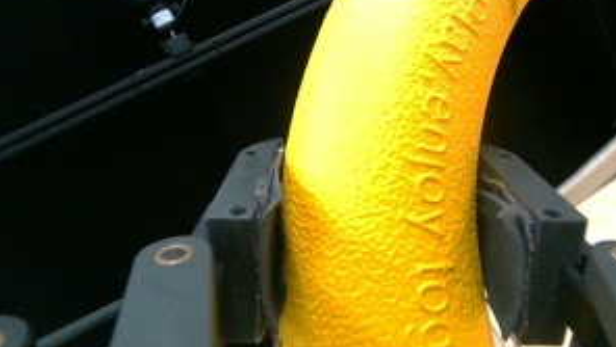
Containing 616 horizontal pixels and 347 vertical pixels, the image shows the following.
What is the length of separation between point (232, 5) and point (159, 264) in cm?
100.4

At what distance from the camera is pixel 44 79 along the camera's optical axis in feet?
3.043

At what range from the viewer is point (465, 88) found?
0.079 metres

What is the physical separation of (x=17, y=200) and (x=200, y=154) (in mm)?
366

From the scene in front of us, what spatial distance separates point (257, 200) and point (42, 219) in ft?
3.397

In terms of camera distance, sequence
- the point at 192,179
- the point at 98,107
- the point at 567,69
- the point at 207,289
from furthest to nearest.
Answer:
the point at 567,69 > the point at 192,179 > the point at 98,107 > the point at 207,289

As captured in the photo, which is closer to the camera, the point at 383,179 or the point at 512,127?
the point at 383,179

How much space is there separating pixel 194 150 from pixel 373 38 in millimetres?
971

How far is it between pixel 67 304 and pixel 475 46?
3.636ft

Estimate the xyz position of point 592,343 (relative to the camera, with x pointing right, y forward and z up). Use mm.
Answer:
(42, 66, -26)

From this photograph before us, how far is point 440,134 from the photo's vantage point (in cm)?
7.8

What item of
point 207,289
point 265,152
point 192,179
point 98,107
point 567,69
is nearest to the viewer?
point 207,289

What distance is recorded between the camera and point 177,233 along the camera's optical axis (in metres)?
1.032

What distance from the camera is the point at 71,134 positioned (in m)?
0.945

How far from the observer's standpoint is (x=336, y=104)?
3.18 inches

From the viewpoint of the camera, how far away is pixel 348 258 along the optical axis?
78 millimetres

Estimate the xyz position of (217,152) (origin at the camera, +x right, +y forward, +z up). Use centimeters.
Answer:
(-20.0, 102.7, 4.8)

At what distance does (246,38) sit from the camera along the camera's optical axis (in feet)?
3.176

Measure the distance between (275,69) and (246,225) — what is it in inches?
38.70

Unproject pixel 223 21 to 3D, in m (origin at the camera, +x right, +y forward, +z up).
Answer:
(-0.183, 0.987, 0.333)

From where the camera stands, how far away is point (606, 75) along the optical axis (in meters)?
1.139

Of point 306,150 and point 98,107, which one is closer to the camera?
point 306,150

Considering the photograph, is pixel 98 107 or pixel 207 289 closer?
pixel 207 289
